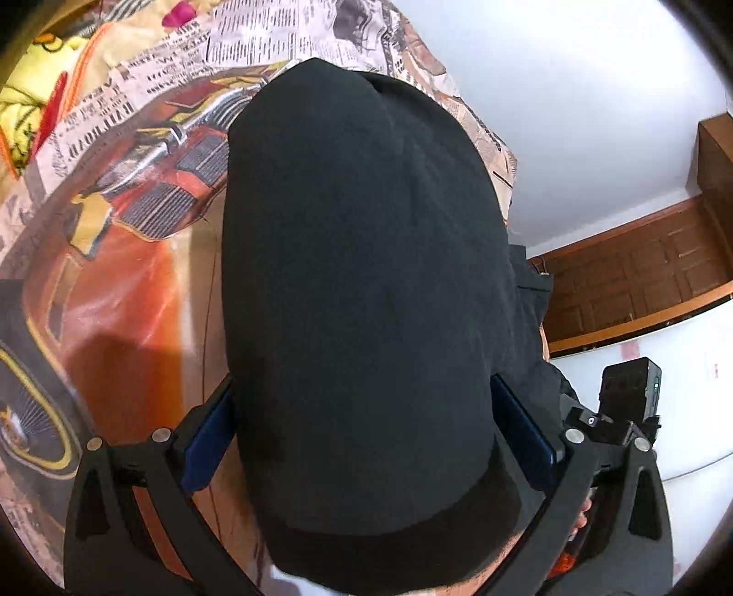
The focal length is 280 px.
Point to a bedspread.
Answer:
(114, 274)

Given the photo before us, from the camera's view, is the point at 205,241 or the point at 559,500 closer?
the point at 559,500

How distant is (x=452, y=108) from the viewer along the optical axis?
0.448 metres

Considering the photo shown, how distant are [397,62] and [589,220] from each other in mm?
2059

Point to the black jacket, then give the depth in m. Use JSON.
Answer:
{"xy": [366, 274], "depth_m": 0.093}

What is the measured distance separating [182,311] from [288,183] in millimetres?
97

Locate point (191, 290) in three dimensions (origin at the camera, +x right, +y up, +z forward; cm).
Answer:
(-10.2, 0.3, 14.1)

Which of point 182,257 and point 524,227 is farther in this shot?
point 524,227

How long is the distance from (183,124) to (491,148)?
616 mm

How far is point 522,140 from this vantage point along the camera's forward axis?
118.3 centimetres

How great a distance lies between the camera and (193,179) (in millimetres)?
162

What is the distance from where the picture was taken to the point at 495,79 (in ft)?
2.967

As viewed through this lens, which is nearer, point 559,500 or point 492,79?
point 559,500

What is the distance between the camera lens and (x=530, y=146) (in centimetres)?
119.9

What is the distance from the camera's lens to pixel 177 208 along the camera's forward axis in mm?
151

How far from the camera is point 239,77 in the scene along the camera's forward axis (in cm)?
19.1

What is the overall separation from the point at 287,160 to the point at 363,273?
2.08 inches

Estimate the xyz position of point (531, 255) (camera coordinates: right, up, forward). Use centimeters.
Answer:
(135.4, 33.4, 202.3)

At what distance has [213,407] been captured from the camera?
0.081m
